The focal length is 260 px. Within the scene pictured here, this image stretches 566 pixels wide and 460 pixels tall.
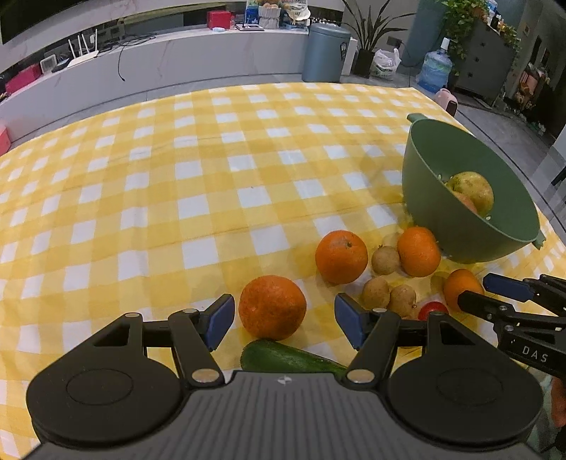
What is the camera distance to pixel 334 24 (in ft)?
4.822

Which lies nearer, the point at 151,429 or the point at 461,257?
the point at 151,429

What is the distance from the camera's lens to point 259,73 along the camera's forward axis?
1442 millimetres

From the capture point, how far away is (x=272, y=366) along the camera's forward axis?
0.477 ft

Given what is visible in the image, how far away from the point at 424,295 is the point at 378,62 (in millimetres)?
2106

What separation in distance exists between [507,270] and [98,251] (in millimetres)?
475

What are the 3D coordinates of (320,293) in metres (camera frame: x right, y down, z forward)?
(0.031, 0.046, 0.212)

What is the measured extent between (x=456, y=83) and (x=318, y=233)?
2.806 meters

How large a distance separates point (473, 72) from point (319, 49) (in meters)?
1.958

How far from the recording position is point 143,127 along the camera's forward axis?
0.323 m

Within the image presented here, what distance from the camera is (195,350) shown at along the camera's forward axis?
0.073m

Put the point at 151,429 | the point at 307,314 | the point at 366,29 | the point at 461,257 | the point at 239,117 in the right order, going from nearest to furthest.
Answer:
the point at 151,429 < the point at 307,314 < the point at 461,257 < the point at 239,117 < the point at 366,29

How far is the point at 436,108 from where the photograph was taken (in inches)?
20.45

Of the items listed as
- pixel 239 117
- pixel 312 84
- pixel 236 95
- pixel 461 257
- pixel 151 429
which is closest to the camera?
pixel 151 429

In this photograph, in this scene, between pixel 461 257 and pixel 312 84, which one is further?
pixel 312 84

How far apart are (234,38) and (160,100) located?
1237 mm

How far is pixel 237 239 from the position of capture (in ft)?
0.763

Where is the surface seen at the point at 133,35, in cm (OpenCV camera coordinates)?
(-95.9, -129.5, 110.7)

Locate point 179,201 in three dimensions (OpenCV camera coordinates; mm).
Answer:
(-105, -37, 250)

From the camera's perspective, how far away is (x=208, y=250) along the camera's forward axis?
0.222 meters

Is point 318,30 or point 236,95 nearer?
point 236,95

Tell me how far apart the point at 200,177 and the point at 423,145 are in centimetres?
28.1

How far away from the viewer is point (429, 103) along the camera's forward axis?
0.531 meters
